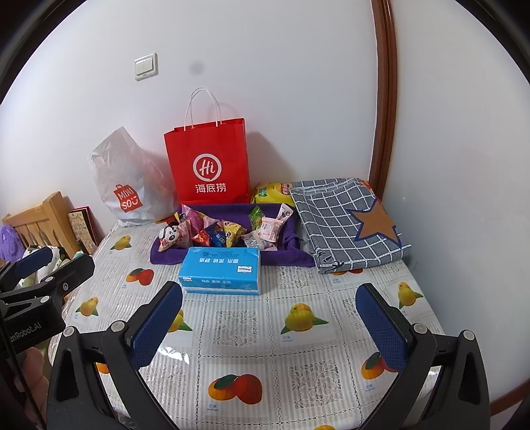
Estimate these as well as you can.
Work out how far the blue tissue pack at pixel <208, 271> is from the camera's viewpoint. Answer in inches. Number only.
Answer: 14.4
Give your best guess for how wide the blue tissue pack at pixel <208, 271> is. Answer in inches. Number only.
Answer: 3.6
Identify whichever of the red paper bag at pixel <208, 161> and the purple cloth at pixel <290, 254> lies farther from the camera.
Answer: red paper bag
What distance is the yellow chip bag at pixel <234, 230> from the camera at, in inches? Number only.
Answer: 19.0
